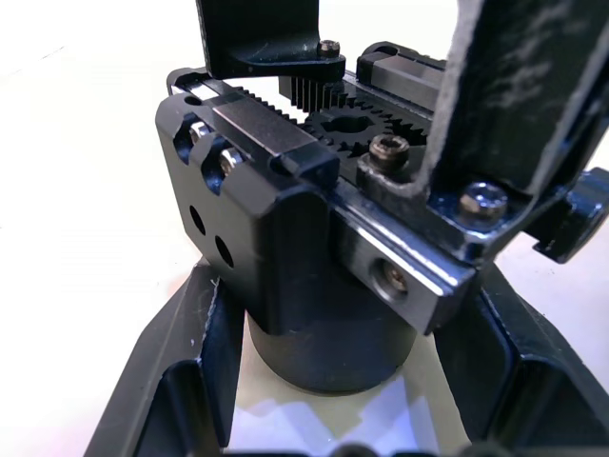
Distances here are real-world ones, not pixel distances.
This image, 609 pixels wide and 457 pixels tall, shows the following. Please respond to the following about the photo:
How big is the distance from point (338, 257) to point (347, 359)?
33 millimetres

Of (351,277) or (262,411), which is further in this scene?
(262,411)

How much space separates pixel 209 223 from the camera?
66mm

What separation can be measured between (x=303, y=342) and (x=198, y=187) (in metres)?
0.039

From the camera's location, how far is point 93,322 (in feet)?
0.333

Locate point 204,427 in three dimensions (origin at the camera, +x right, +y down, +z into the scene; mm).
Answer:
(-17, 36, 65)

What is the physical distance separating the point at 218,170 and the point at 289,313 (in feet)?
0.089

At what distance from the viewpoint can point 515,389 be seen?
0.201 ft

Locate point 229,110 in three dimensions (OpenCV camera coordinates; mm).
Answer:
(-13, -21, 68)

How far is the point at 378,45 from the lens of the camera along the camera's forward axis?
80mm

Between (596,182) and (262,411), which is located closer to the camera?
(596,182)

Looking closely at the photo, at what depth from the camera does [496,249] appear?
51 mm

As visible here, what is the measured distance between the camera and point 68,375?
92mm

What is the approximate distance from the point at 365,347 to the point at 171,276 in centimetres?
6.3

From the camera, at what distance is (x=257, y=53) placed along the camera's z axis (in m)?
0.075

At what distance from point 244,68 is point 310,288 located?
0.152ft

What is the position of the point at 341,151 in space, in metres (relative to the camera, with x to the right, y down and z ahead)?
(0.007, -0.013, 0.065)

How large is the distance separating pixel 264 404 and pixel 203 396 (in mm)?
33

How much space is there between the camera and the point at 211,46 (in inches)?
2.87

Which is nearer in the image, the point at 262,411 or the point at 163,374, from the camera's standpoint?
the point at 163,374

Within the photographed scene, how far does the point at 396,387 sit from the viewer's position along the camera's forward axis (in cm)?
9.3
